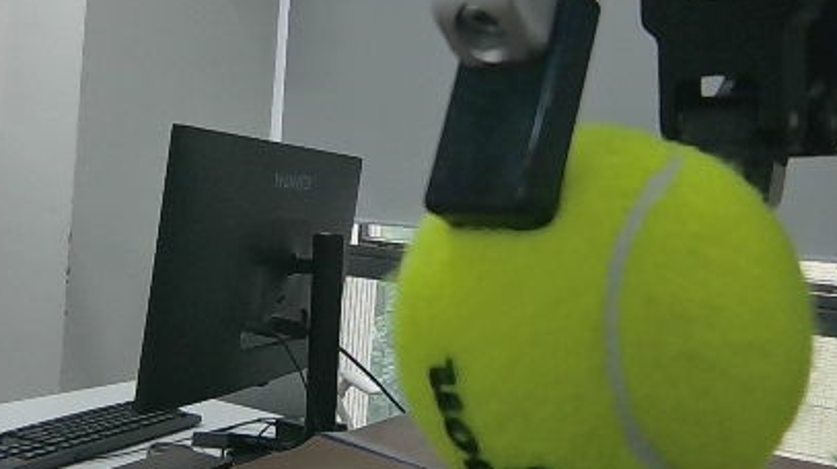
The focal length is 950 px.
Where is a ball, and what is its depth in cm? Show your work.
Location: (605, 363)
Endpoints: (432, 444), (786, 238)
Apparent size = √((786 - 432)² + (444 - 238)²) = 410 px
Actual size ≈ 7.1 cm
Depth = focal length · actual size / apparent size = 950 · 7.1 / 410 = 16.5 cm
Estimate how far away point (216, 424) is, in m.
1.523
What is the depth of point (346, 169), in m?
1.422
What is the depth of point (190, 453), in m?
1.141
